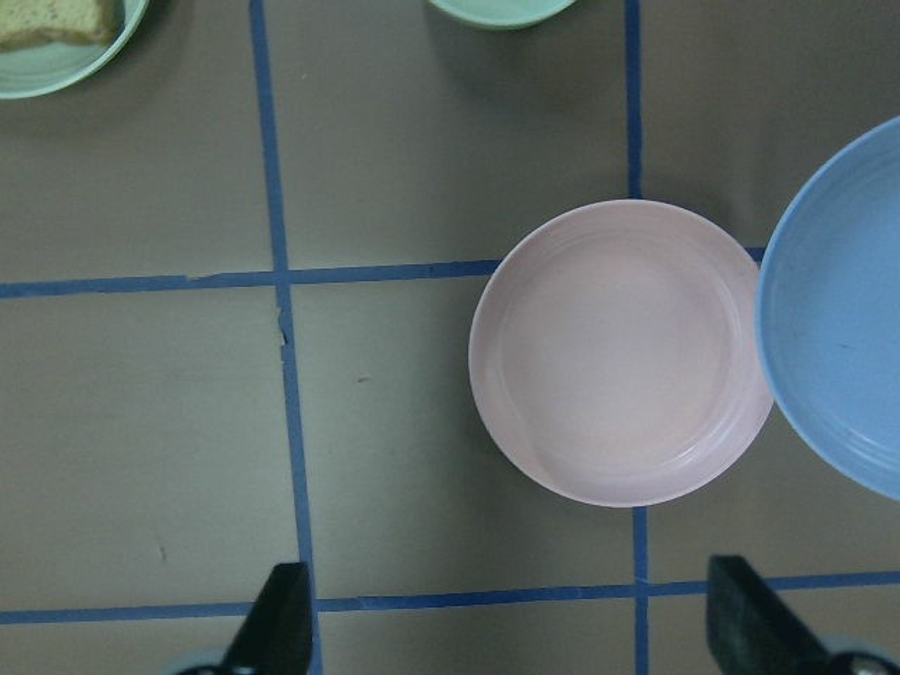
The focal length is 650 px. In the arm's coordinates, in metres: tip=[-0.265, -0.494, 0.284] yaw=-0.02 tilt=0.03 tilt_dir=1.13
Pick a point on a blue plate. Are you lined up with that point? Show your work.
Blue plate: at (830, 277)
Spot straight below the gripper: (469, 387)
Gap right in the image: about 0.224 m
Gap up in the image: about 0.071 m
Image right, in the arm's axes = (cos(yaw), sin(yaw)) = (cos(-0.02), sin(-0.02)) = (1.000, -0.020)
Image up, in the arm's axes = (-sin(yaw), cos(yaw)) = (0.020, 1.000)
Move = gap right * image right + gap up * image up = 0.224 * (1.000, -0.020) + 0.071 * (0.020, 1.000) = (0.225, 0.067) m
Goal = tip + move = (-0.265, -0.494) + (0.225, 0.067) = (-0.040, -0.427) m
Distance to move = sqrt(0.225^2 + 0.067^2) = 0.235 m
Lined up (within 0.02 m)? 0.235 >= 0.02, so no
